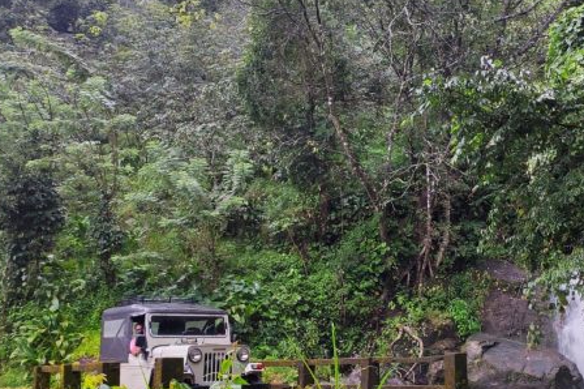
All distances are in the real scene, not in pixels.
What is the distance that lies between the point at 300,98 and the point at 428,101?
7362mm

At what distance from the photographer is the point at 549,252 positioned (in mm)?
7628

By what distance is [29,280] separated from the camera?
15.6 metres

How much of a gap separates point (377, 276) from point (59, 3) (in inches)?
1033

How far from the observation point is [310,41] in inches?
572

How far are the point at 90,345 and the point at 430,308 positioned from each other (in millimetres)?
7554

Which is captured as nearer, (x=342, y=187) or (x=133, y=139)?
(x=342, y=187)

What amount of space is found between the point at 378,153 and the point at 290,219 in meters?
2.73

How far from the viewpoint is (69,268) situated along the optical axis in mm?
16706

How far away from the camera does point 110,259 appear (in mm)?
15887

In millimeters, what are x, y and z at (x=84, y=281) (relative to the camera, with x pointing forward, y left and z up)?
(15654, 5004, -2091)

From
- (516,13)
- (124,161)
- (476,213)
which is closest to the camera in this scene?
(516,13)

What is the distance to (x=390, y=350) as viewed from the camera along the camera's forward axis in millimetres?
13317

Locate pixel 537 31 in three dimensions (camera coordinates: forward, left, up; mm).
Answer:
(13371, -5144, 3397)

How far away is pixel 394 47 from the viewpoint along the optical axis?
1437cm

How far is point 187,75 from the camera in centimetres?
2297

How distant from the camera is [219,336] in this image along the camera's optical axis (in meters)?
10.3

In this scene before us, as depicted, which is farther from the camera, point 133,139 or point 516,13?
point 133,139

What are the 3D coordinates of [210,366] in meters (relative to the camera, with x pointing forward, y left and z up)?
(9.00, 1.14, -2.40)

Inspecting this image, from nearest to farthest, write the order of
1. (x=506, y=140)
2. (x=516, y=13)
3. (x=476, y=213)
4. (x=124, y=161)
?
(x=506, y=140) < (x=516, y=13) < (x=476, y=213) < (x=124, y=161)

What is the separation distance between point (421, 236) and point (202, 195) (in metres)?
5.21

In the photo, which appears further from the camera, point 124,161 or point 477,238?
point 124,161

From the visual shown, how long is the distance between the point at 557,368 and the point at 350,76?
25.4ft
